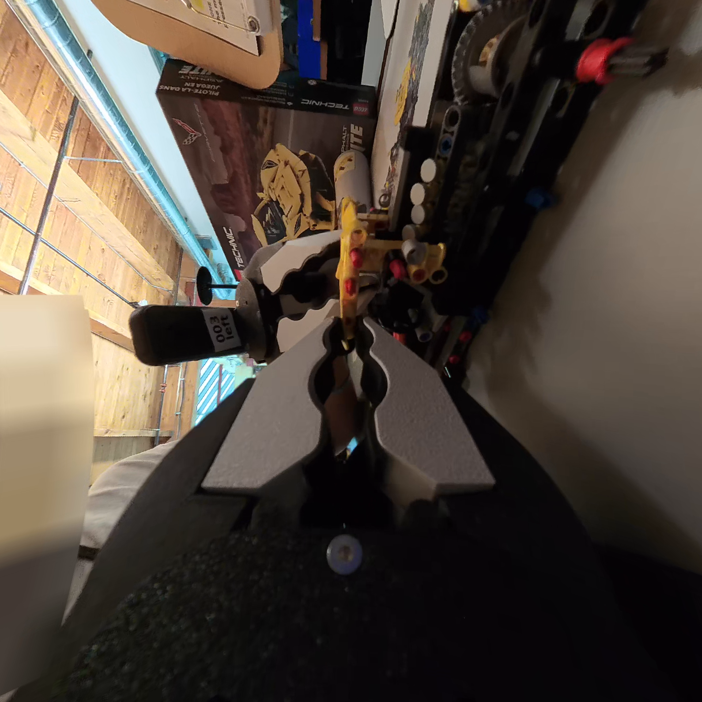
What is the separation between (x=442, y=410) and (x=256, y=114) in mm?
438

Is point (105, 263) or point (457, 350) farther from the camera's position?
point (105, 263)

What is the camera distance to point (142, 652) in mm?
40

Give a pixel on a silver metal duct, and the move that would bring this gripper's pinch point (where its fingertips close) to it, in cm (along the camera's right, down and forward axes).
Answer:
(125, 133), offset (-226.8, -217.7, 281.2)

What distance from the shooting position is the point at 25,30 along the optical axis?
281.2cm

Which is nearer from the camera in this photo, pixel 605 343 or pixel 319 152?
pixel 605 343

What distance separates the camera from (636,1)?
7.0cm

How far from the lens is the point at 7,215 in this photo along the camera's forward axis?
2.614 m

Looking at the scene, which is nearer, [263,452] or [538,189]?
[263,452]

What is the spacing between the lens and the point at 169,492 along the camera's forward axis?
63mm

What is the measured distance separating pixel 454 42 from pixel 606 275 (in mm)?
109

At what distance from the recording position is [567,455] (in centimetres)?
9.3

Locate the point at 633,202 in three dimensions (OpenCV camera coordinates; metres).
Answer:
(0.071, -0.037, 0.074)

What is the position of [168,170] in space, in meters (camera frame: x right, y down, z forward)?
(-2.666, -2.629, 4.291)

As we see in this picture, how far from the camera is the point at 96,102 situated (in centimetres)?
262.0

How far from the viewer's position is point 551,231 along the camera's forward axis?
0.100 meters

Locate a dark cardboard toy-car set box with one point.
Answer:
(265,152)

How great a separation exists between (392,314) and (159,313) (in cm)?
17.9

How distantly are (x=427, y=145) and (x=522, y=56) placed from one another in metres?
0.042
